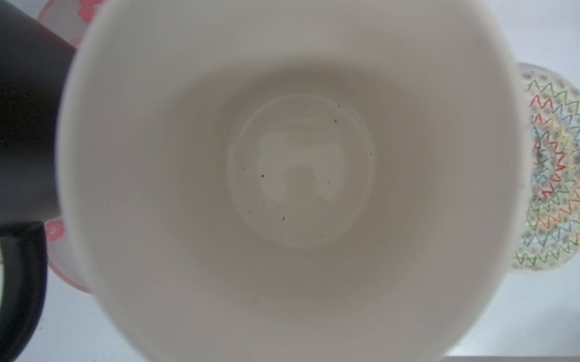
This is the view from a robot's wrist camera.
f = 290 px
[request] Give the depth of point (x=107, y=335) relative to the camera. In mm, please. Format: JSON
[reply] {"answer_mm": 167}
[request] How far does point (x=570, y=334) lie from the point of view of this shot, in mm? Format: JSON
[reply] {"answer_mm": 156}
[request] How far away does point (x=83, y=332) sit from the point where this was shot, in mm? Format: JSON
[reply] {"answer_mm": 167}
